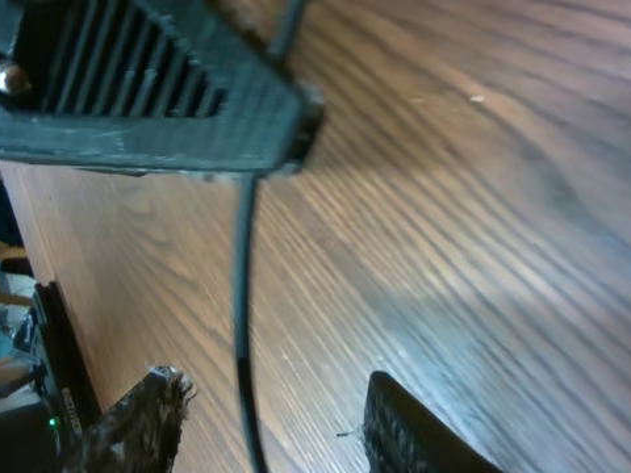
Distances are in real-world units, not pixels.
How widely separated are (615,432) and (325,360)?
0.096 metres

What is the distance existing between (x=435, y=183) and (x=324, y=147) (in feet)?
0.166

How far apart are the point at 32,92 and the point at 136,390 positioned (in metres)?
0.068

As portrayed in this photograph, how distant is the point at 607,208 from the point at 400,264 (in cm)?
6.2

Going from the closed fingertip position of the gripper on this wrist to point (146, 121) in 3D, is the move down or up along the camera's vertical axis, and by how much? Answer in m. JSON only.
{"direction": "up", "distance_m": 0.058}

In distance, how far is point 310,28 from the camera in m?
0.175

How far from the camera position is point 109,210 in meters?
0.324

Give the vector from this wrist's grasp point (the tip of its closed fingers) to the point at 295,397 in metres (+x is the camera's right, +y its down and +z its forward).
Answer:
(-0.001, 0.038, 0.098)

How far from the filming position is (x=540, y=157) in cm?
12.2

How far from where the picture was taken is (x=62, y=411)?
34.0 cm

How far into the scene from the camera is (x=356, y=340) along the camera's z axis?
0.168m

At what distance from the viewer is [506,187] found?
0.128 m

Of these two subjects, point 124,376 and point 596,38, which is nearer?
point 596,38

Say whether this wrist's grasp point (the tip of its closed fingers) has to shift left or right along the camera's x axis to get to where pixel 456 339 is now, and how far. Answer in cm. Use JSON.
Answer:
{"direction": "right", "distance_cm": 5.4}

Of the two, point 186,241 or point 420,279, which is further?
point 186,241

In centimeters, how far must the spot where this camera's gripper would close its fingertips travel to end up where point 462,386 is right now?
7.3

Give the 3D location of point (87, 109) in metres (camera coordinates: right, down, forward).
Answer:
(-0.050, -0.028, 0.088)

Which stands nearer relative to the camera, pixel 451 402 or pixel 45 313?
pixel 451 402

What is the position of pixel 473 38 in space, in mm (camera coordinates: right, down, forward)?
(47, -60, 132)

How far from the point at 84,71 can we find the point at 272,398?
0.164 metres

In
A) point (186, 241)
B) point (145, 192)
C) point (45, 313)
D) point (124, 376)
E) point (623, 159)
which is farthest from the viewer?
point (45, 313)

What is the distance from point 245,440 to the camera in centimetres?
21.9

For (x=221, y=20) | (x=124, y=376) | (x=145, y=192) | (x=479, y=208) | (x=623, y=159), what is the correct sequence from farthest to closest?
1. (x=124, y=376)
2. (x=145, y=192)
3. (x=479, y=208)
4. (x=623, y=159)
5. (x=221, y=20)

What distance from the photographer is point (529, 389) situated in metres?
0.127

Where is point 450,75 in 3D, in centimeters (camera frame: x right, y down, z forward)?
(4.2, -5.1, 13.8)

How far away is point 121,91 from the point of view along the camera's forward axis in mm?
86

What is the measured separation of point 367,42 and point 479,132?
55 mm
